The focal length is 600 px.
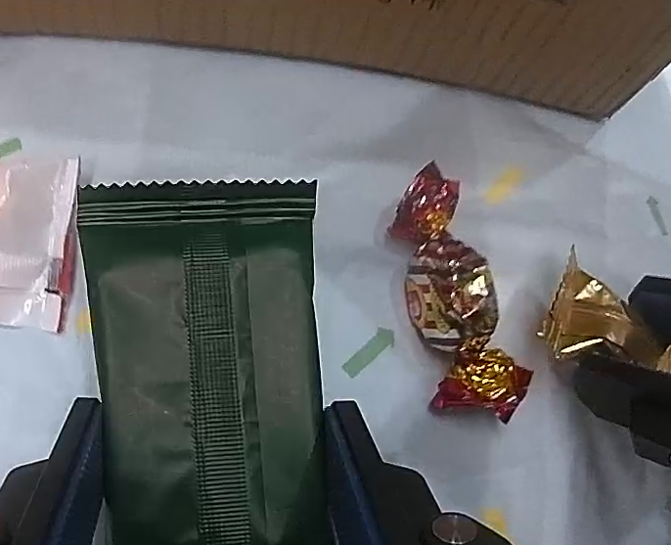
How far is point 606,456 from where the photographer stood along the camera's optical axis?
151 millimetres

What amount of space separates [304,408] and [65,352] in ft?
0.19

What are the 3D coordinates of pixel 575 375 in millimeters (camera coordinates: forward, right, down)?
(139, 60, 25)

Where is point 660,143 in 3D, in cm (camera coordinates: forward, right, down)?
(19.3, 12.1, -4.5)

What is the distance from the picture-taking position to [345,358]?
5.66 inches

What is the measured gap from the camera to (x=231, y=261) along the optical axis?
0.12 metres

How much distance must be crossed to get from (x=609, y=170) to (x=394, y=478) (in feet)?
0.45

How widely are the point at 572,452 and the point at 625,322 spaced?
3.8 cm

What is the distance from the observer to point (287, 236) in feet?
0.43

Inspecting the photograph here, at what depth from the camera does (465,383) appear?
0.14 meters

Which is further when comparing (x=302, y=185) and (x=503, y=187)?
(x=503, y=187)

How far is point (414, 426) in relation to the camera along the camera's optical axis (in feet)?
0.47

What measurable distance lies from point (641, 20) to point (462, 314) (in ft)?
0.30

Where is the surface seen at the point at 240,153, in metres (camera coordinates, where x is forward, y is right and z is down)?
(0.154, -0.025, -0.031)

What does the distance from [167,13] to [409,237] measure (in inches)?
3.37

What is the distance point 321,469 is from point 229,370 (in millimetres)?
27

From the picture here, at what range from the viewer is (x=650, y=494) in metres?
0.15

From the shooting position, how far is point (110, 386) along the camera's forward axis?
110mm

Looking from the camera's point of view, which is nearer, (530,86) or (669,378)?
(669,378)

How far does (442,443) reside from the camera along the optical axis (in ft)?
0.47

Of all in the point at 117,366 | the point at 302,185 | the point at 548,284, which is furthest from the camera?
the point at 548,284

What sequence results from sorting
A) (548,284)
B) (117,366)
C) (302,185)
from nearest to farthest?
(117,366) < (302,185) < (548,284)

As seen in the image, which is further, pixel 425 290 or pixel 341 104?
pixel 341 104
